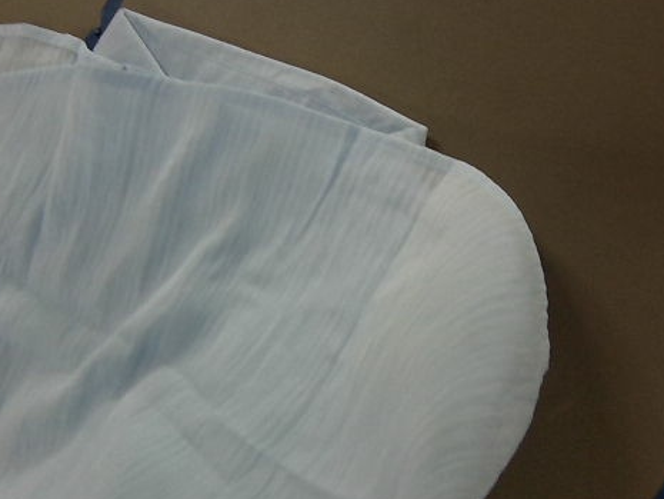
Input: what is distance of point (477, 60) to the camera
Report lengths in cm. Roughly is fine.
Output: 33 cm
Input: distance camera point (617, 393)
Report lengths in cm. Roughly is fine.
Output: 29 cm
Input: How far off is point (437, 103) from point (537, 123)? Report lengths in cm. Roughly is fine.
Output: 5 cm
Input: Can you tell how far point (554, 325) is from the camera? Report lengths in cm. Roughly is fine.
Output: 30 cm
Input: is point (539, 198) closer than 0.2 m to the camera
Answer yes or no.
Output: no
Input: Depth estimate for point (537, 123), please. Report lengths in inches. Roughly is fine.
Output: 12 in
